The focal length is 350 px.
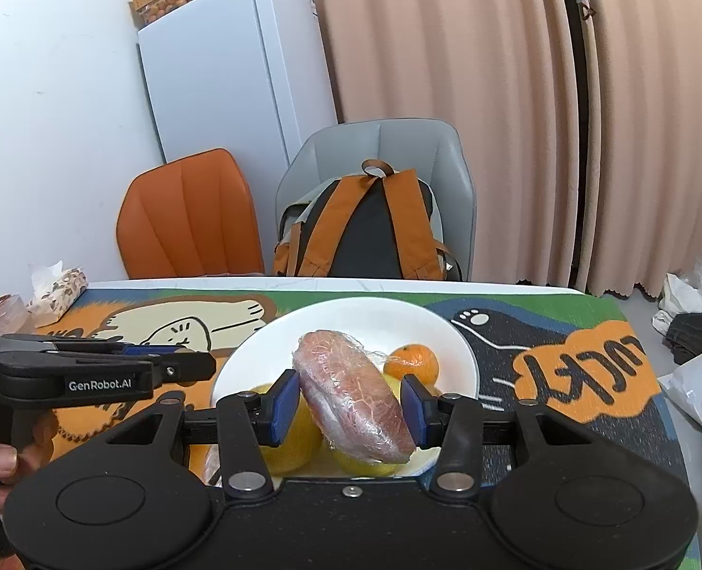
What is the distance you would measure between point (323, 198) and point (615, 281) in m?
1.47

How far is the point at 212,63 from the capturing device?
90.2 centimetres

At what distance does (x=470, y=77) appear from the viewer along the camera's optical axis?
3.722 ft

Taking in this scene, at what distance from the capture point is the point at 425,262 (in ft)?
2.08

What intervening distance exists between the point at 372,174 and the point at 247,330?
0.46m

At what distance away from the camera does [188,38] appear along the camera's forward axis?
2.814 ft

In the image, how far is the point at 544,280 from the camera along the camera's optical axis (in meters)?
1.48

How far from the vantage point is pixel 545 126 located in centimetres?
113.6

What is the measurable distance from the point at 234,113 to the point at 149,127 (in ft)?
1.24

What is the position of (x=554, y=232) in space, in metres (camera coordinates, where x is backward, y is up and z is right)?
(-1.372, 0.237, 0.895)

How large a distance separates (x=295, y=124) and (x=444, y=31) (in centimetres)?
70.7

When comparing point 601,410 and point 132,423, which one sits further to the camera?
point 601,410

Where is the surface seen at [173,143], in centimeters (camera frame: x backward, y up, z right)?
(-107.6, 50.4, -62.9)

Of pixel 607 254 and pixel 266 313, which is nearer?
pixel 266 313

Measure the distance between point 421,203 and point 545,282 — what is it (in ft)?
3.78

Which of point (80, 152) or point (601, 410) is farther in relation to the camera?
point (80, 152)

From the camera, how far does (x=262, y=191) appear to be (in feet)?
3.60

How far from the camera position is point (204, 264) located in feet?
3.63

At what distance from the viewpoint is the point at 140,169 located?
3.430ft

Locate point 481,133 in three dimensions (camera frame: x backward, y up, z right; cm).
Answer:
(-124.8, 60.2, 51.6)

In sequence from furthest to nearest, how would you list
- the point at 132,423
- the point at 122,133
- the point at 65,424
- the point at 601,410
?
the point at 122,133 → the point at 65,424 → the point at 601,410 → the point at 132,423

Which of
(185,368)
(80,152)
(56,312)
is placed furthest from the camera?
(80,152)

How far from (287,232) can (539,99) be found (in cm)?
111.1
